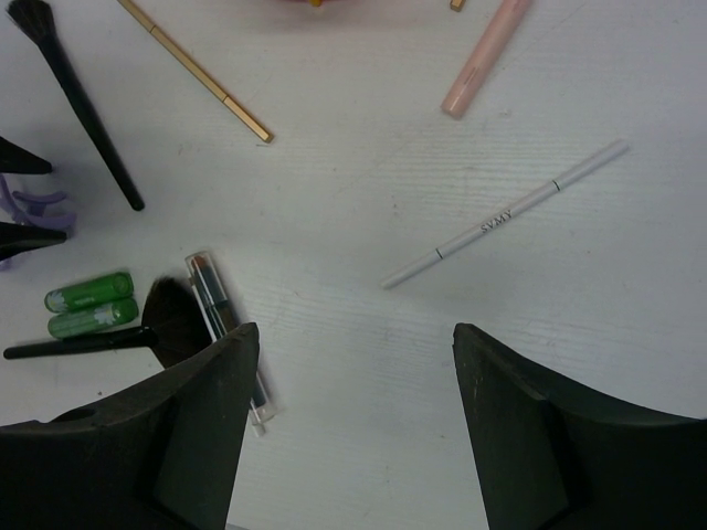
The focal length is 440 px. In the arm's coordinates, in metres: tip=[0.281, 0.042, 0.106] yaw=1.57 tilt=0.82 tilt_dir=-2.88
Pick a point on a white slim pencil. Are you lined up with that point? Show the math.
White slim pencil: at (612, 151)
Going straight down, the gripper lands at: (408, 294)
Gap right in the picture ≈ 0.110 m
Gap up in the picture ≈ 0.079 m
Picture right, in the arm's axes = (cos(yaw), sin(yaw)) = (cos(1.57), sin(1.57)) = (0.001, 1.000)
Picture up, in the arm's axes = (-sin(yaw), cos(yaw)) = (-1.000, 0.001)
Move = gap right × picture right + gap up × picture up = 0.110 × (0.001, 1.000) + 0.079 × (-1.000, 0.001) = (-0.079, 0.110) m
New position = tip + move = (0.281, 0.042) + (-0.079, 0.110) = (0.202, 0.152) m
Length of the move = √((-0.079)² + 0.110²) = 0.135 m
Lined up (within 0.02 m)? 0.135 ≥ 0.02, so no
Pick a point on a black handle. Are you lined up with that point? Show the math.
Black handle: at (50, 46)
Going straight down, the gripper lands at: (408, 294)
Gap right in the picture ≈ -0.254 m
Gap up in the picture ≈ 0.174 m
Picture right, in the arm's axes = (cos(yaw), sin(yaw)) = (cos(1.57), sin(1.57)) = (0.001, 1.000)
Picture up, in the arm's axes = (-sin(yaw), cos(yaw)) = (-1.000, 0.001)
Move = gap right × picture right + gap up × picture up = -0.254 × (0.001, 1.000) + 0.174 × (-1.000, 0.001) = (-0.174, -0.254) m
New position = tip + move = (0.281, 0.042) + (-0.174, -0.254) = (0.107, -0.212) m
Length of the move = √((-0.174)² + (-0.254)²) = 0.308 m
Lined up (within 0.02 m)? 0.308 ≥ 0.02, so no
